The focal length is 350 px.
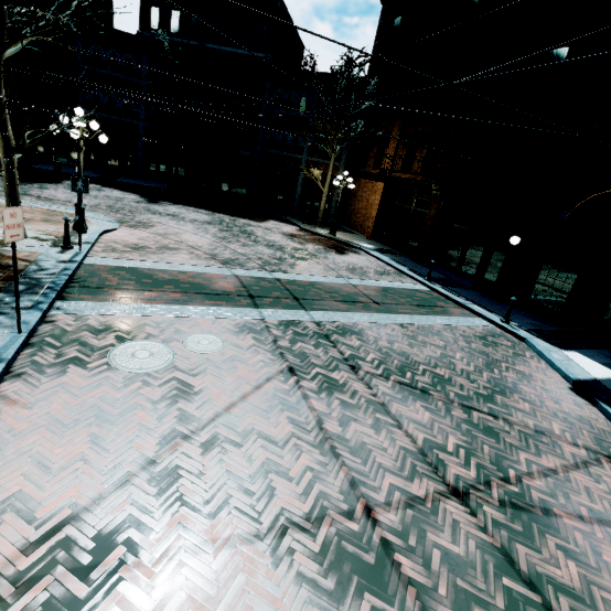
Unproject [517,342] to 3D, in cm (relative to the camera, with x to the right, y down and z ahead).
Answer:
(618, 105, 1028)

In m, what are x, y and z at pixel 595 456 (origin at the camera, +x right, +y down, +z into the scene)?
(4.78, 2.47, 5.91)

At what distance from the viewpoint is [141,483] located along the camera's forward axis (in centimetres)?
386

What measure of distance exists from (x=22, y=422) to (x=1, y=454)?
0.48 m

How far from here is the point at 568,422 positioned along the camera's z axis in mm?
6711

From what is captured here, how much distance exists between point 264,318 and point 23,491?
5.34 metres

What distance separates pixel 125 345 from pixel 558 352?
10.7 metres

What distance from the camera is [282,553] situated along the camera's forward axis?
11.4ft

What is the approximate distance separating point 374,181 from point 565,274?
1297 cm

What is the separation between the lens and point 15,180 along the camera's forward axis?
9114mm

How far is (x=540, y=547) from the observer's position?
4107mm

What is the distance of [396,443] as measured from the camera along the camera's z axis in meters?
5.23

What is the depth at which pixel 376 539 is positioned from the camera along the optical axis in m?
3.80

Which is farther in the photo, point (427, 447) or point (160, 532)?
point (427, 447)

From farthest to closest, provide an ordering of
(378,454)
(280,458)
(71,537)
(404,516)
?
1. (378,454)
2. (280,458)
3. (404,516)
4. (71,537)

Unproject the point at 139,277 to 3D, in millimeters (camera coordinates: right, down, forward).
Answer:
(-4309, -749, 9177)

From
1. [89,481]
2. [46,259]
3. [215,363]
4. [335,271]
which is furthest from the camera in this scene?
[335,271]

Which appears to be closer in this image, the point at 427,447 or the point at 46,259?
the point at 427,447

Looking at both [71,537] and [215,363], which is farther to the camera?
[215,363]

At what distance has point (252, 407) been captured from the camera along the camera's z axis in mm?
5342

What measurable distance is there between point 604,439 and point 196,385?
7223 millimetres

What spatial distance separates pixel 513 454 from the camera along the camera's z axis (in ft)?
18.1

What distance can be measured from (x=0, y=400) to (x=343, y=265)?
39.6 ft
